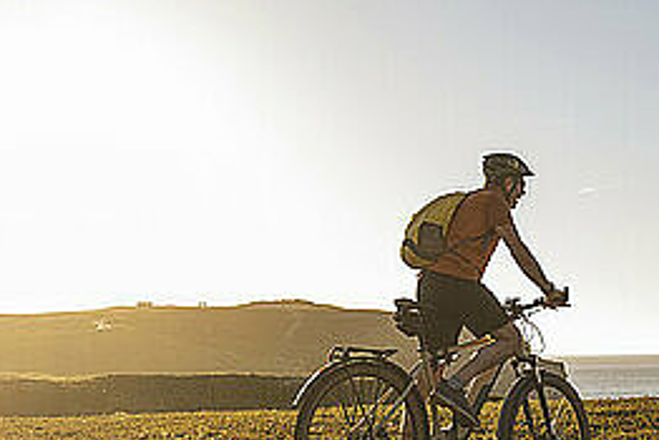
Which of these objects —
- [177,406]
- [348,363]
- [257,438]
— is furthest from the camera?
[177,406]

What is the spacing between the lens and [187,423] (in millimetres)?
22599

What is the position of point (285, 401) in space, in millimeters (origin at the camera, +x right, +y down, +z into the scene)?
(-1380, 5979, 38274)

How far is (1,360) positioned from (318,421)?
67.7 meters

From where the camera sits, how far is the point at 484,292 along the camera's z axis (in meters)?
11.9

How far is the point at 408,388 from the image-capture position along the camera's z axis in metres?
11.8

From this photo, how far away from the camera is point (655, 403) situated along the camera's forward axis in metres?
24.6

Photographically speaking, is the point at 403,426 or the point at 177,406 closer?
the point at 403,426

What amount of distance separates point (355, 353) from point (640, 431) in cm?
989

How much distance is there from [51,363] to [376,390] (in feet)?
221

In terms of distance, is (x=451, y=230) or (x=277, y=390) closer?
(x=451, y=230)

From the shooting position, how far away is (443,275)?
464 inches

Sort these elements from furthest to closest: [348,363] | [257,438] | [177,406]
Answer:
[177,406], [257,438], [348,363]

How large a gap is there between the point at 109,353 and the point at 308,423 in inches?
2884

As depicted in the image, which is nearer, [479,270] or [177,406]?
[479,270]

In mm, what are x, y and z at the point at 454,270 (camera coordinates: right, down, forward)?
(1313, 533, 11760)

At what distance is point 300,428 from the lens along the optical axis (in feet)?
37.3

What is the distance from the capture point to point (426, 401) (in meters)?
11.9

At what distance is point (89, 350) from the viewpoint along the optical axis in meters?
81.6

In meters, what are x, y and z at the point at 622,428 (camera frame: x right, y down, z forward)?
(5.40, 3.85, 20.59)

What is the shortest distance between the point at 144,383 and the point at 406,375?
1096 inches

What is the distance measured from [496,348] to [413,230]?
156 cm

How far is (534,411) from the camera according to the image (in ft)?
41.9
